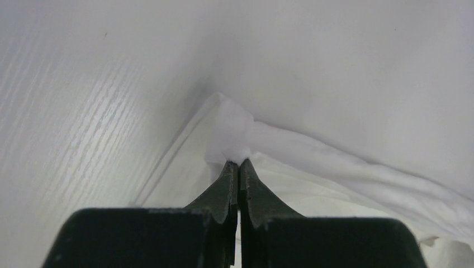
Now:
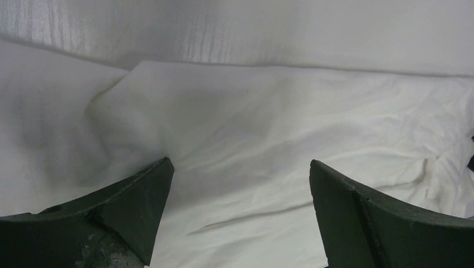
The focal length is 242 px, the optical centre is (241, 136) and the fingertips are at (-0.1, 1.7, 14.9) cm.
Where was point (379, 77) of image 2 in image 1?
[384, 168]
